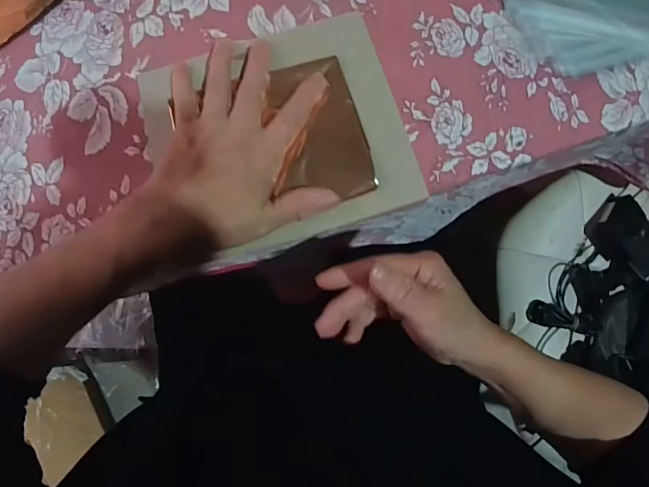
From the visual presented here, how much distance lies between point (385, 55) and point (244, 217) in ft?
0.56

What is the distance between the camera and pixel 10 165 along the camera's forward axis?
357 mm

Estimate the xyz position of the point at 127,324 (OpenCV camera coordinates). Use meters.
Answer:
(-0.448, 0.203, 1.077)

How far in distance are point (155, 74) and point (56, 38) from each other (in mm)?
112

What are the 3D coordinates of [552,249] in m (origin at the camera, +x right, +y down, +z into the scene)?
(0.339, 0.023, 0.683)

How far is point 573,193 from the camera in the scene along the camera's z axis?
0.68 meters

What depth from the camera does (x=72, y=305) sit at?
0.918 feet

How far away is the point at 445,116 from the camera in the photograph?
0.36m

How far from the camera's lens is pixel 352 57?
36.5 centimetres

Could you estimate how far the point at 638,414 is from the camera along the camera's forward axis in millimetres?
324

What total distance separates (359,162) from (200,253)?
0.13 metres

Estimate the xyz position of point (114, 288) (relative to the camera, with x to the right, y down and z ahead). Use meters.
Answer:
(-0.134, 0.034, 0.300)

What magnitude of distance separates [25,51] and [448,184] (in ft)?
1.27

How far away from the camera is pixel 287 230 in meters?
0.35

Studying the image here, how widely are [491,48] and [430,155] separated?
109 mm

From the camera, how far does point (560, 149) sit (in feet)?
1.19

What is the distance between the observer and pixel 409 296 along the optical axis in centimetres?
33.2
